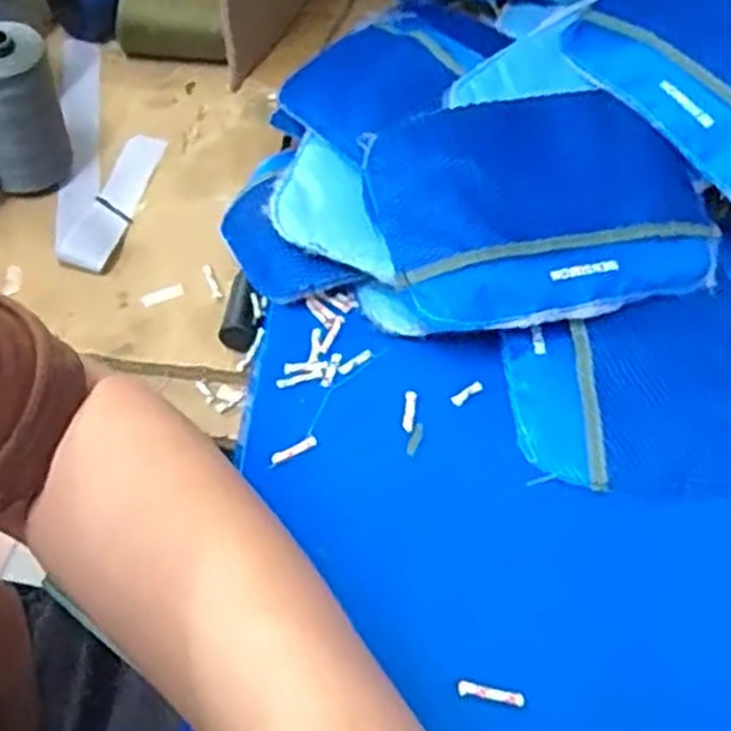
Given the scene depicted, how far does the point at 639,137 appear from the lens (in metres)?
0.566

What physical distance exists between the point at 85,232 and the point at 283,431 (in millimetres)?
220

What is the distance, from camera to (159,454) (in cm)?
29.2

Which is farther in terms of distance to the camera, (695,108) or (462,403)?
(695,108)

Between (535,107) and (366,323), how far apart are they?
177 mm

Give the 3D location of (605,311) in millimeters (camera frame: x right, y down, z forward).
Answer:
(130, -32, 508)

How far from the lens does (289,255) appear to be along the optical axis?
1.726ft

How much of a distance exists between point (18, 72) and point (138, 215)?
129mm

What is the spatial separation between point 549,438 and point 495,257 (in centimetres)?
10.6

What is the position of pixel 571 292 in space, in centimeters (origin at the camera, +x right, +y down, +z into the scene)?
(11.1, -4.3, 50.2)

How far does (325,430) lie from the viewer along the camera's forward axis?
0.478 meters

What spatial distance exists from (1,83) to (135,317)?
0.178 metres

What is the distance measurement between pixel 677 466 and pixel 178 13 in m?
0.515

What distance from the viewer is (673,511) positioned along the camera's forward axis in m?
0.480

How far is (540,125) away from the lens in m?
0.552

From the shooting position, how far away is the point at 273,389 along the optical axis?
49.3 cm

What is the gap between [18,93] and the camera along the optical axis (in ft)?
1.698

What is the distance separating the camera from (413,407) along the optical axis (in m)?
0.494

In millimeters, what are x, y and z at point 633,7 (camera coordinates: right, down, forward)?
(175, -246, 608)
